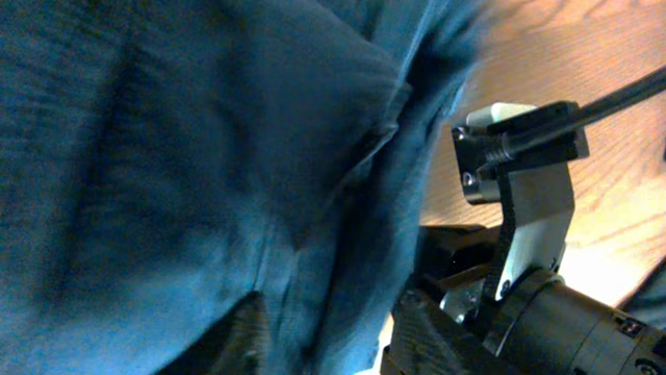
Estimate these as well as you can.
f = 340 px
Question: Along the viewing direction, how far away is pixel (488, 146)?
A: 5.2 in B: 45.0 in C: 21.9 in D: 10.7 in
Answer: A: 5.2 in

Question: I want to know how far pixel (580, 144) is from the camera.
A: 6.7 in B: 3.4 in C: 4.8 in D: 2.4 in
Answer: C: 4.8 in

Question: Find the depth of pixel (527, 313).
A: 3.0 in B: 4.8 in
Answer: B: 4.8 in

